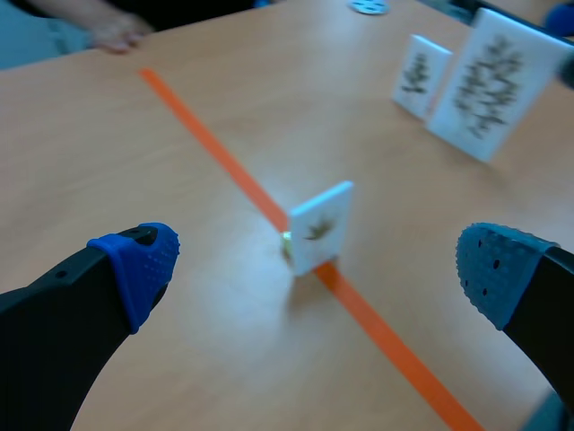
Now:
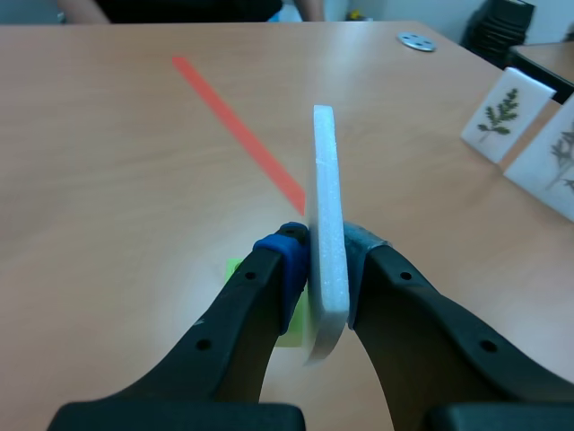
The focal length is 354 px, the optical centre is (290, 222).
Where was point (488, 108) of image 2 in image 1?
[404, 72]
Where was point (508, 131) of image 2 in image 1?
[424, 90]
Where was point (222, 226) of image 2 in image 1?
[180, 201]
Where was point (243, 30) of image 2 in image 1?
[201, 32]
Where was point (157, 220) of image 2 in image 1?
[135, 202]
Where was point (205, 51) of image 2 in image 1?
[169, 59]
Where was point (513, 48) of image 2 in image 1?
out of view
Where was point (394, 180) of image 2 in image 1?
[317, 148]
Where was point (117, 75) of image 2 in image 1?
[101, 95]
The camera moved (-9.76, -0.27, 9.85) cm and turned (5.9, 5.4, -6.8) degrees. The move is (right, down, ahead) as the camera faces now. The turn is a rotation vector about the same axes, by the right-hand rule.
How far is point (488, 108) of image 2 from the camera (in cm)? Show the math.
In image 1: (404, 72)
Lens distortion: small
Corrected for the turn = (404, 72) rotated by (-5.9, -5.4, 6.8) degrees = (379, 128)
Disparity in x = 379 - 488 = -109 px
Pixels from centre = 379 - 290 = 89 px
Depth = (focal length * move right - pixels from centre * move ahead) / disparity = (354 * (-9.76) - 89 * 9.85) / (-109) = (-3455.04 - 876.65) / (-109) = -4331.69 / (-109) = 39.7 cm
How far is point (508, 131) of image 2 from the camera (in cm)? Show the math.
In image 1: (424, 90)
Lens distortion: small
Corrected for the turn = (424, 90) rotated by (-5.9, -5.4, 6.8) degrees = (395, 147)
Disparity in x = 395 - 508 = -113 px
Pixels from centre = 395 - 290 = 105 px
Depth = (focal length * move right - pixels from centre * move ahead) / disparity = (354 * (-9.76) - 105 * 9.85) / (-113) = (-3455.04 - 1034.25) / (-113) = -4489.29 / (-113) = 39.7 cm
